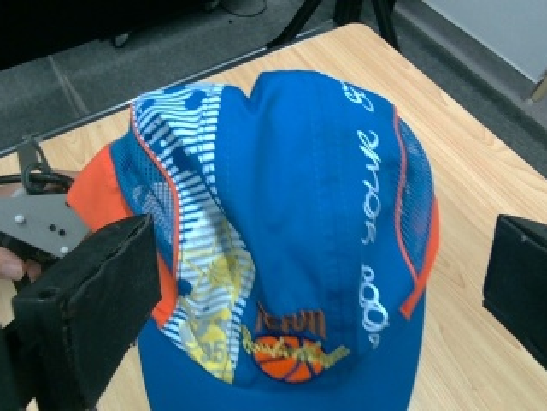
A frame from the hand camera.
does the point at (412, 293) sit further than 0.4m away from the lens no
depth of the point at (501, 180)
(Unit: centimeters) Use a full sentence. Looking through the camera, the point at (501, 180) is about 44.0cm away.
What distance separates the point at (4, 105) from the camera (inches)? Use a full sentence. The range from the camera to the point at (4, 105) is 52.0in.
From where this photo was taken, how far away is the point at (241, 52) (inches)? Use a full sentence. From where the picture was taken, the point at (241, 52) is about 57.8in away.
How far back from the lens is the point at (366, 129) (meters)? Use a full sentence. The z-distance from the camera to the point at (366, 129) is 0.154m.
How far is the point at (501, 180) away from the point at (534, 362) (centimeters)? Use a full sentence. The Euclidean distance from the point at (501, 180) to the point at (534, 362) measures 20.9cm.
